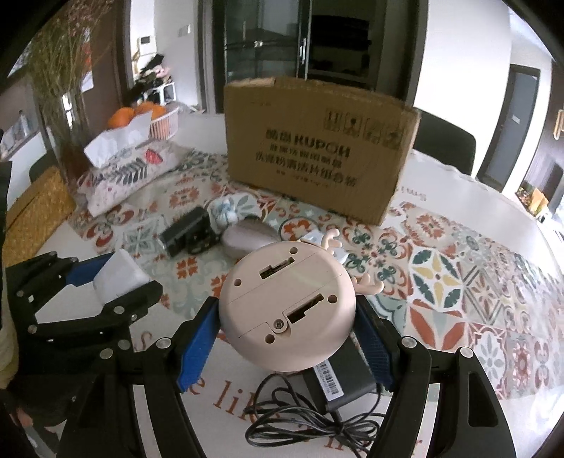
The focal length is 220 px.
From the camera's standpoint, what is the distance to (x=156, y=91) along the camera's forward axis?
123.5 cm

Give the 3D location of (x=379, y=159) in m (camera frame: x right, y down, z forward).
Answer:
(0.098, -0.086, 0.199)

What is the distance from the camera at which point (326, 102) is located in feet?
0.594

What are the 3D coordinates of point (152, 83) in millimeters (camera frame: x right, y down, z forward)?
(-1093, -1311, 1172)

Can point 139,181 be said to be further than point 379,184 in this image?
Yes

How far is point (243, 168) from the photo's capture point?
0.290 metres

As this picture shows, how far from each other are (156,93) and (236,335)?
2.038m

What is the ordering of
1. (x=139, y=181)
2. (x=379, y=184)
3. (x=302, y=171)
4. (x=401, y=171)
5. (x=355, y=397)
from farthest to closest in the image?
1. (x=139, y=181)
2. (x=302, y=171)
3. (x=379, y=184)
4. (x=401, y=171)
5. (x=355, y=397)

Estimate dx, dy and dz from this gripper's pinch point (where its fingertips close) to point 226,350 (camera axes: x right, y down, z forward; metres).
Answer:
(-0.051, 0.054, 0.034)

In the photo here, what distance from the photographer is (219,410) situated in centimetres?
12.7

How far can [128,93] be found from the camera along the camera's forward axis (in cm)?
119.4

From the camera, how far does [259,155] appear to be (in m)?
0.263

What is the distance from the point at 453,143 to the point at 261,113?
28.48 inches

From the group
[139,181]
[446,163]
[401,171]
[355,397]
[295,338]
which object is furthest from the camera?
[446,163]

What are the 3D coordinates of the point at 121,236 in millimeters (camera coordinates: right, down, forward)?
(-232, -9, 243)

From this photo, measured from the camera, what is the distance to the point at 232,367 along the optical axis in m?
0.153

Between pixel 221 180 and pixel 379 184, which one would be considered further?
pixel 221 180

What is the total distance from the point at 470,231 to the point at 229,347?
40.7cm

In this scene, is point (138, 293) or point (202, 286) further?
point (202, 286)

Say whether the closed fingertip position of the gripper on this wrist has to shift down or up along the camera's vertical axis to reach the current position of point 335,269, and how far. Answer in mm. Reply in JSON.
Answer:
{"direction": "up", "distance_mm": 23}

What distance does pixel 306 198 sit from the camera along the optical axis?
0.922 ft

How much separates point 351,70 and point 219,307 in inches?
133.74

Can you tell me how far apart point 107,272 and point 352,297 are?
17.0 centimetres

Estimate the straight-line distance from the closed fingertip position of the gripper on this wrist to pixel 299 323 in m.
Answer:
0.040

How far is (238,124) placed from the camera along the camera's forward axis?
0.789ft

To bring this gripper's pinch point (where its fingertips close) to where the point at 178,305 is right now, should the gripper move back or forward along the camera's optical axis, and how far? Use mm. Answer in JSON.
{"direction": "forward", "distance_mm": 58}

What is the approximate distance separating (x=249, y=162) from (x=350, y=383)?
27.5cm
